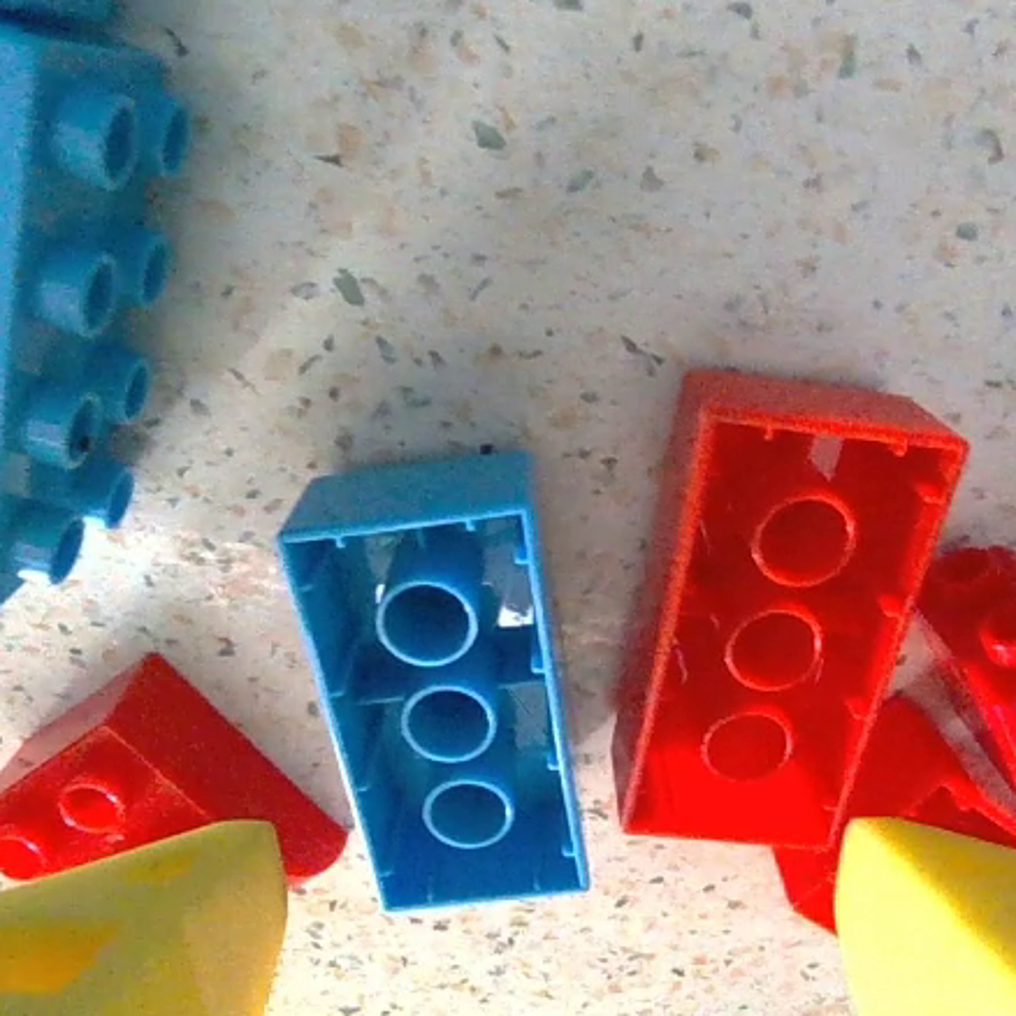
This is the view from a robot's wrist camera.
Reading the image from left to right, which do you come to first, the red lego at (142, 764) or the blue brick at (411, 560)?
the red lego
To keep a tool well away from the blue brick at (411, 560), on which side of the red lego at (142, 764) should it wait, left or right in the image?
left
